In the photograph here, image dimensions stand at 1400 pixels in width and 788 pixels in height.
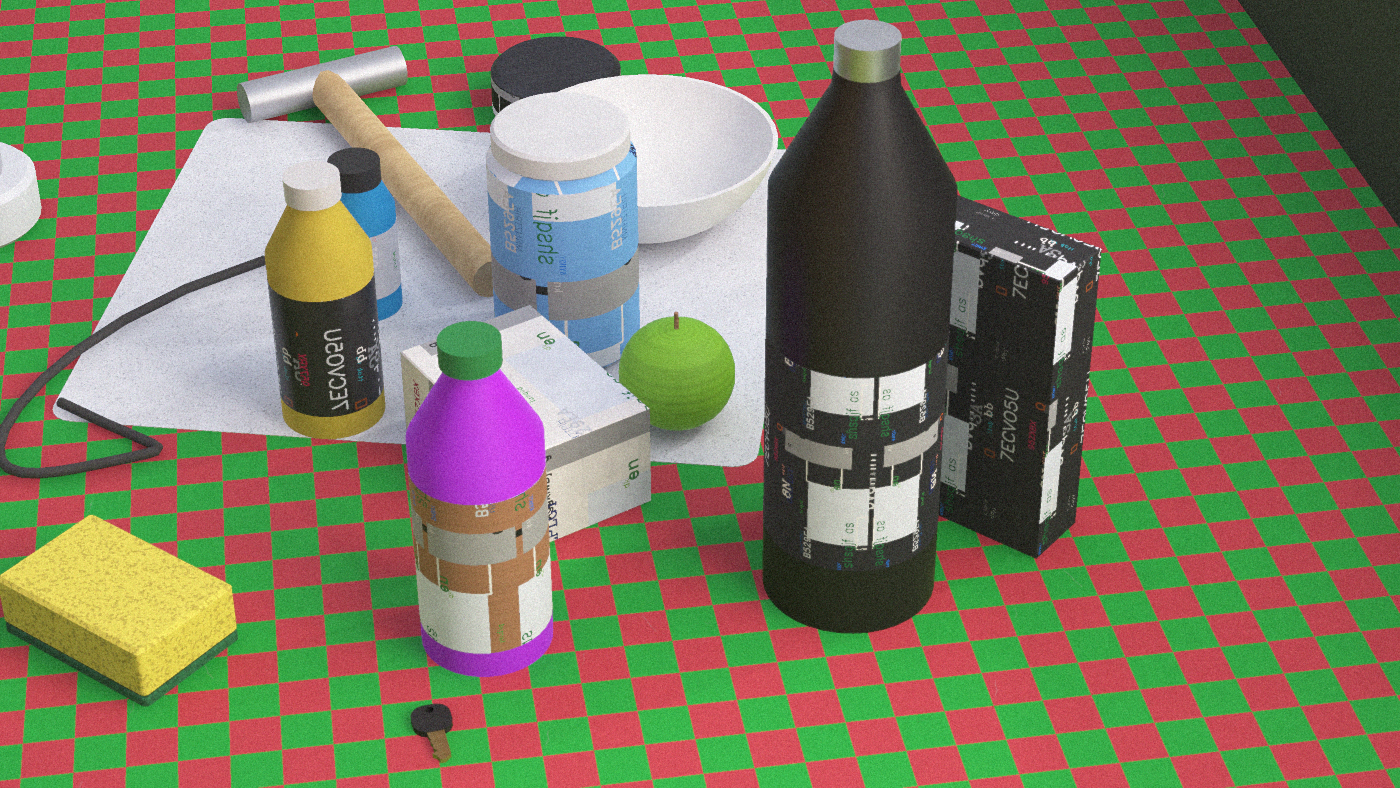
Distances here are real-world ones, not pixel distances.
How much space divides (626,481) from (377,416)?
16.3 centimetres

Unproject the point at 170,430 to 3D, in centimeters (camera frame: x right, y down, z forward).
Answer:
(-29.2, 2.0, 149.6)

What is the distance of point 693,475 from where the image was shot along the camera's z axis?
1460 mm

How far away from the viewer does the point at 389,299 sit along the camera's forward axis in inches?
62.25

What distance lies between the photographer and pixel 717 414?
1484 millimetres

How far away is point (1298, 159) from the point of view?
173.5 cm

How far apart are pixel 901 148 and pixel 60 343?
58.3 cm

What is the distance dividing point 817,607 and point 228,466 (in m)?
0.343

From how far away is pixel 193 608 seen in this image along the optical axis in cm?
131.4

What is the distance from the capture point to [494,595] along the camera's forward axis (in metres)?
1.298

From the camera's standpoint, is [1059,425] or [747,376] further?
[747,376]

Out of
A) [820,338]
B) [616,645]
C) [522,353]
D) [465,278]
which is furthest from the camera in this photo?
[465,278]

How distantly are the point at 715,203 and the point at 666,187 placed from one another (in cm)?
10.3

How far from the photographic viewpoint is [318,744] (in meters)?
1.287

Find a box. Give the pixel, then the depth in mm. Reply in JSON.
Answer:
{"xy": [1016, 377], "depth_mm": 1349}

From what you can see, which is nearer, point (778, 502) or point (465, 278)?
point (778, 502)

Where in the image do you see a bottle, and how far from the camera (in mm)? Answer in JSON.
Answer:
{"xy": [479, 512], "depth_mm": 1268}

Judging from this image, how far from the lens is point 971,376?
1.368m

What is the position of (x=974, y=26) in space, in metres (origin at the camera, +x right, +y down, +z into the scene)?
(0.191, -0.256, 1.886)
